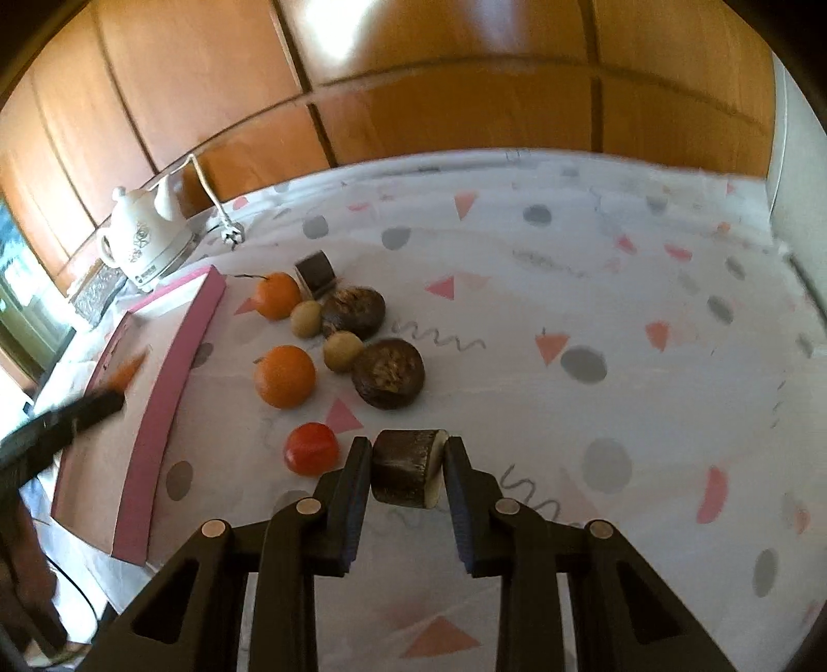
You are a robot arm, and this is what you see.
[request] What width must the gripper clear to close on the dark brown fruit at (388, 374)? Answer in cm. Number only.
[reply] 4.0
[request] When you look at this photo, can you tell me which of the two, the tomato or the white floral kettle, is positioned farther away from the camera that took it?
[reply] white floral kettle
